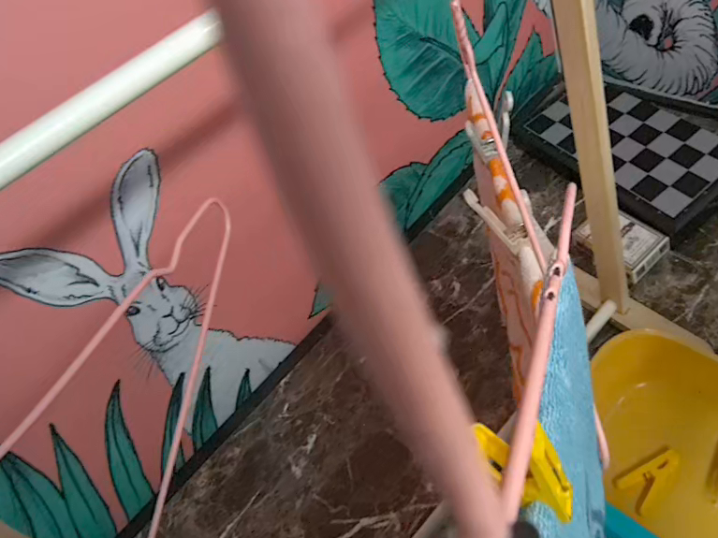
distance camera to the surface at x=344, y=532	0.609 metres
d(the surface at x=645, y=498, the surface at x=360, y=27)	0.537 metres
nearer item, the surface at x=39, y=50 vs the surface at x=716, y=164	the surface at x=39, y=50
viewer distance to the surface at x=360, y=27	0.711 metres
